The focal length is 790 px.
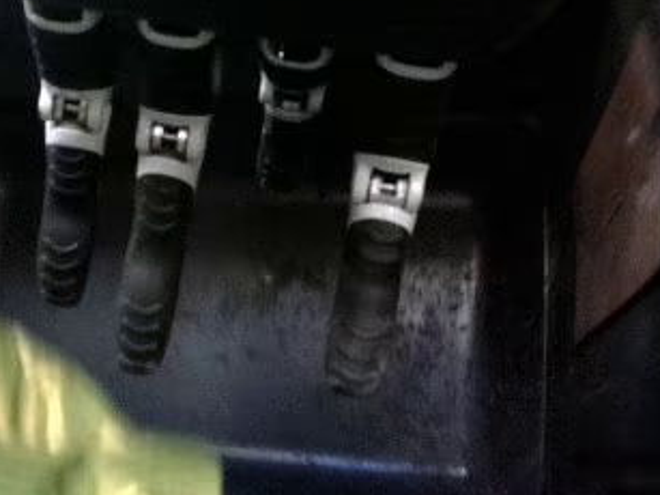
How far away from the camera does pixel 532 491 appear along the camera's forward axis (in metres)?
0.285

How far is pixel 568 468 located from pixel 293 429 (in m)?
0.126

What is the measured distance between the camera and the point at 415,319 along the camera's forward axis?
33.0 cm

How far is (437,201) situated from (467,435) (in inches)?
3.93

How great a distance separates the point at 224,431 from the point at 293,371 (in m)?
0.040

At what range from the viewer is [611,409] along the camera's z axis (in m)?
0.190

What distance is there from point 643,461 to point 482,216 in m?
0.186

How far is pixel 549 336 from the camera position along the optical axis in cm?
29.6

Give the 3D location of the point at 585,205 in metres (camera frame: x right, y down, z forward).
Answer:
(0.079, -0.012, 0.235)

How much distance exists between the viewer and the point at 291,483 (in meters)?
0.320

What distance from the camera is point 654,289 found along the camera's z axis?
0.157 metres

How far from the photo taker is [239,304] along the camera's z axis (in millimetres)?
343

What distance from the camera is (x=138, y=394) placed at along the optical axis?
341 mm

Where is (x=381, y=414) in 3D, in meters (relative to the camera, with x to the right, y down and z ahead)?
(0.022, 0.069, 0.323)

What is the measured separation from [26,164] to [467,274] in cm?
21.9

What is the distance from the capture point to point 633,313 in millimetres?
175

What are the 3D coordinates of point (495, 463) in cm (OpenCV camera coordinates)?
(6.6, 8.5, 30.1)

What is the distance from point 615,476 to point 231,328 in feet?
0.648
